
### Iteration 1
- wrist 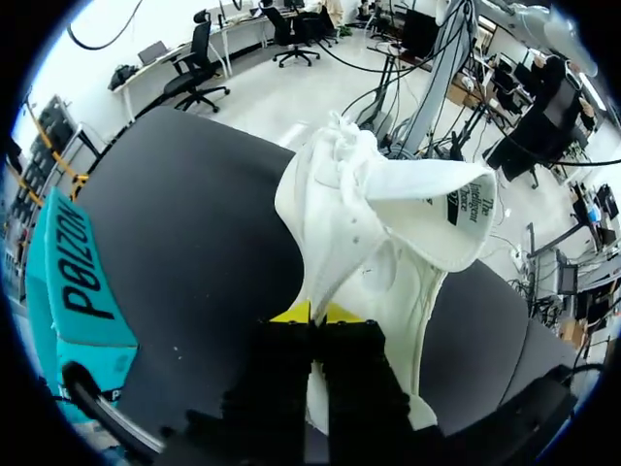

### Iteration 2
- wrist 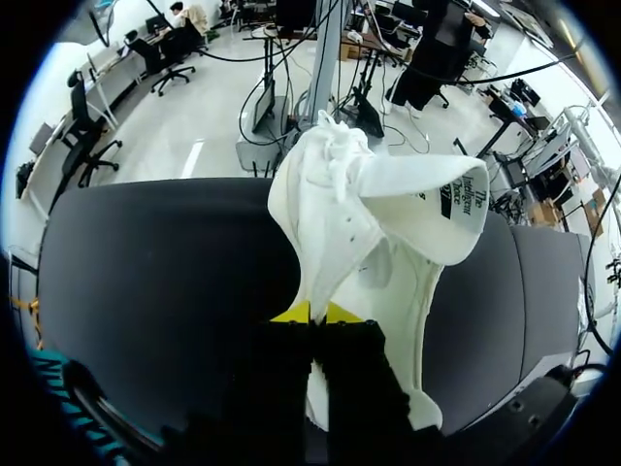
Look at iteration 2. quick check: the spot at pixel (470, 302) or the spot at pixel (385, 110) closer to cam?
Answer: spot at pixel (470, 302)

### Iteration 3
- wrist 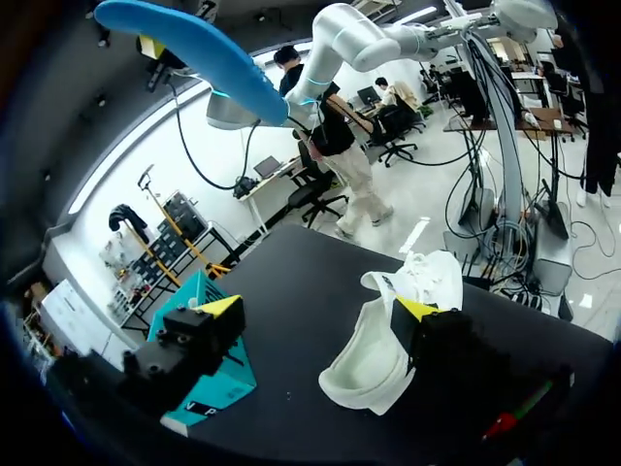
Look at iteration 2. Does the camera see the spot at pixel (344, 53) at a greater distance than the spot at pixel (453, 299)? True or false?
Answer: True
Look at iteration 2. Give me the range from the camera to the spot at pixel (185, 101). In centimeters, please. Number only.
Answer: 150.5

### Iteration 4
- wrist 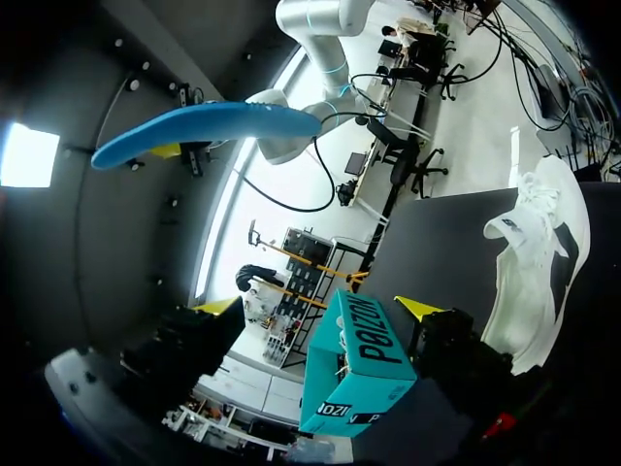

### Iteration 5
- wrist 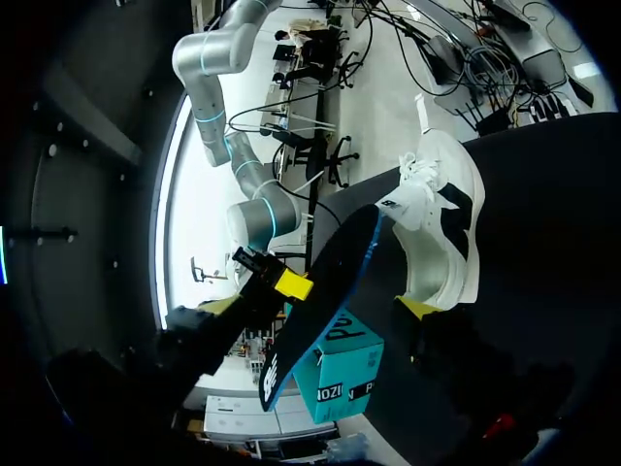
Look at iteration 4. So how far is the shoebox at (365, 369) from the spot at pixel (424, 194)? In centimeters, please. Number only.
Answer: 233.8

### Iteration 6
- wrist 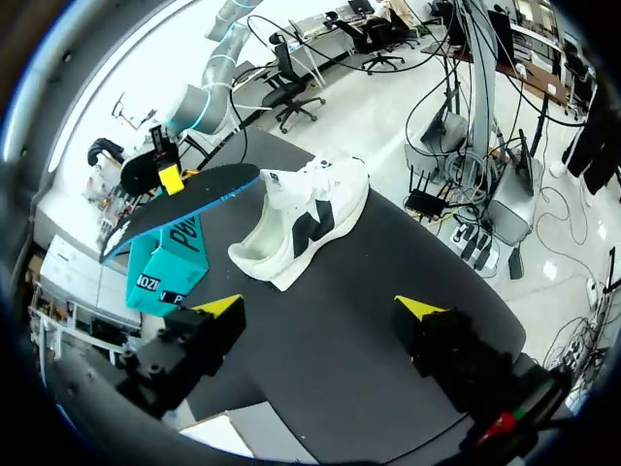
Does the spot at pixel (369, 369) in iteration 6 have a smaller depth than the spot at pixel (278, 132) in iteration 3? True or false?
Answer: True
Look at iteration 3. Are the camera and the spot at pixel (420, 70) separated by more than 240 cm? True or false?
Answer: True
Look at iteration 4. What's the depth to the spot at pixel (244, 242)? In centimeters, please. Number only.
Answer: 335.3
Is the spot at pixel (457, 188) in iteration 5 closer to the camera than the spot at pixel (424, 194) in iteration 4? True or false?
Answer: True
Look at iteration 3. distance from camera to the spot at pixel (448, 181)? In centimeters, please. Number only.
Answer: 174.2
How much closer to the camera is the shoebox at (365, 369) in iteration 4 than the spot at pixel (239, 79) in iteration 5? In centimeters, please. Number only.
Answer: 263.9
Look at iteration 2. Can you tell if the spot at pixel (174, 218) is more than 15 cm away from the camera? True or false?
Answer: True
